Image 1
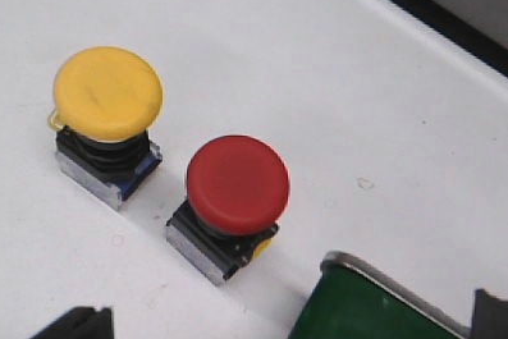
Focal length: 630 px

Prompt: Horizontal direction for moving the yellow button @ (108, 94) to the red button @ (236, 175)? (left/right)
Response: Right

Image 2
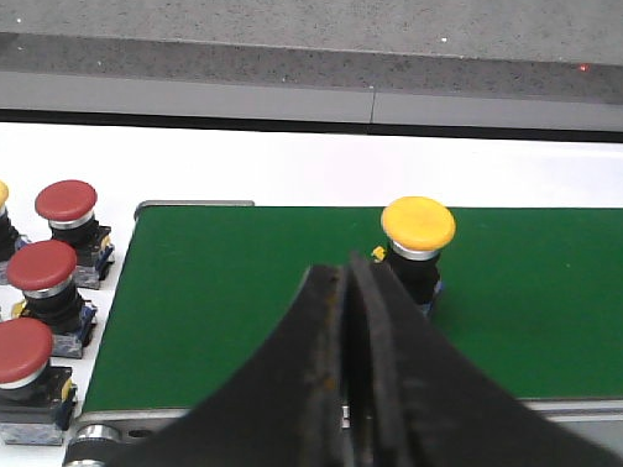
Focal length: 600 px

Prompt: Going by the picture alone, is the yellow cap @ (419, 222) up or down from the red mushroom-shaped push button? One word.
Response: Up

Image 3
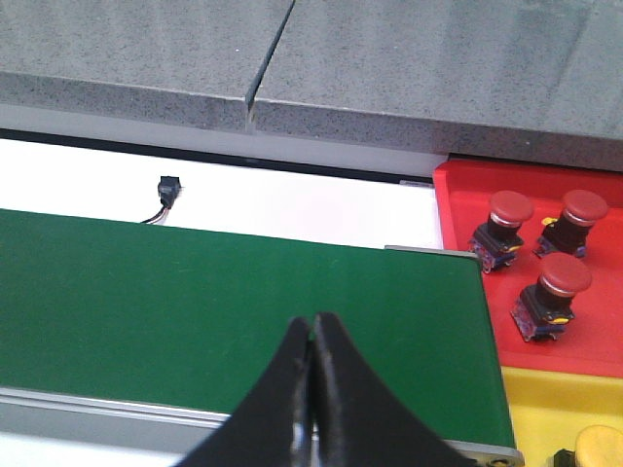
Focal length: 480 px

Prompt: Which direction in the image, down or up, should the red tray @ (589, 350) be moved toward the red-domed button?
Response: Up

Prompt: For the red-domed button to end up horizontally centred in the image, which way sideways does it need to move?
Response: Left

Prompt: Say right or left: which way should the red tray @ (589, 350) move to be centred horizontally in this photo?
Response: Left

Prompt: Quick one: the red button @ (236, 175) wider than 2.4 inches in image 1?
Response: No

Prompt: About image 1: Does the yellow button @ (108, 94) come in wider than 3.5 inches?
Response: No

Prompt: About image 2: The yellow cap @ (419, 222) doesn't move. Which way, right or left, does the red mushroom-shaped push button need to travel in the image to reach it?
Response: Right

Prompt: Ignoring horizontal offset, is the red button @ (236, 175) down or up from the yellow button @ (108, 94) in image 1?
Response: Down

